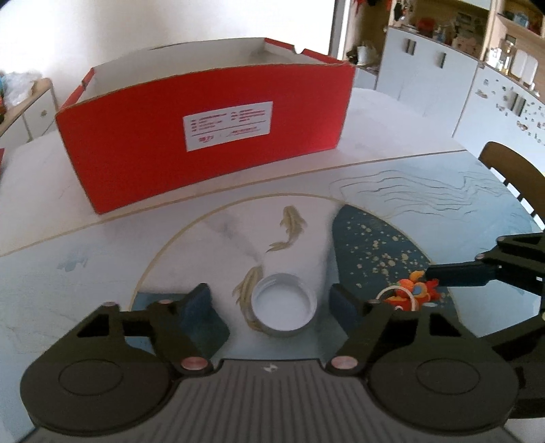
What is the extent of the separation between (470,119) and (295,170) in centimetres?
197.1

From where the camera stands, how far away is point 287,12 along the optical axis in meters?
0.820

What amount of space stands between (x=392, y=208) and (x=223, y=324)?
0.187 meters

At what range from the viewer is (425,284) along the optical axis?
6.23 inches

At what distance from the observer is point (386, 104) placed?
1.456 feet

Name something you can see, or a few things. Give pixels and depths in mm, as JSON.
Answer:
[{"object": "white bottle cap", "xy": [283, 305], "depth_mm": 159}, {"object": "open red box", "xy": [207, 136], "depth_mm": 204}]

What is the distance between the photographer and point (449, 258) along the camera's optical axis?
0.192m

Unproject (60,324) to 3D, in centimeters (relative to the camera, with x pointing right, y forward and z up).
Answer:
(-15.5, 13.0, -7.2)

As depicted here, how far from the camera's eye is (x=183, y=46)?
0.937ft

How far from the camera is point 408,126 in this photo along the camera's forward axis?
38.1 centimetres

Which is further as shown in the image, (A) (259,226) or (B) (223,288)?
(A) (259,226)

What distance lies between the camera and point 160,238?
0.191 meters

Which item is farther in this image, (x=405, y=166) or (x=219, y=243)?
(x=405, y=166)

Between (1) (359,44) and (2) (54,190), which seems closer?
(2) (54,190)

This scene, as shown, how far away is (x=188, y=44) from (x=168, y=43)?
0.724 meters

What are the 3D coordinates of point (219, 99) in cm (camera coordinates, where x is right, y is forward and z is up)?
(-4.0, 18.3, 10.1)

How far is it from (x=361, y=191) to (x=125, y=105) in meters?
0.225

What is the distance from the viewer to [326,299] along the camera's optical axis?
0.542ft
